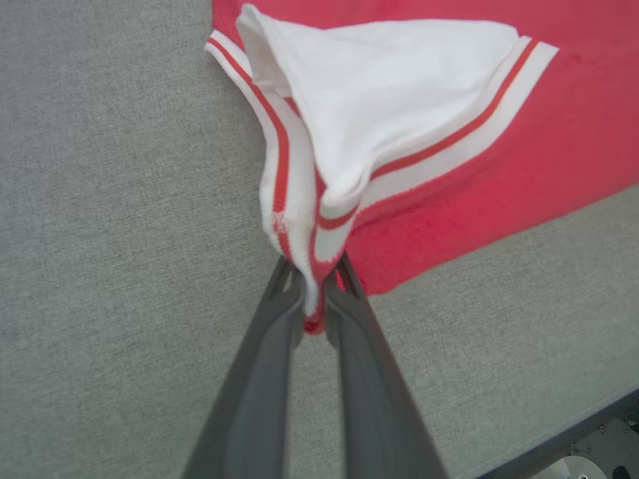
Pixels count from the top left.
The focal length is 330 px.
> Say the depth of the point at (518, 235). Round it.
~18cm.
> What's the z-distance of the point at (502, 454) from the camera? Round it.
~17cm.
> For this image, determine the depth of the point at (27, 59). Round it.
~16cm.
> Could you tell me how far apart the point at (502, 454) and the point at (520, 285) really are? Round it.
~9cm.
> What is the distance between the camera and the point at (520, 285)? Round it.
~18cm.
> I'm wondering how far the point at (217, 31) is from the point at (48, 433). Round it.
~22cm.
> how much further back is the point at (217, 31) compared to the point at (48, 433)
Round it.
~3cm.
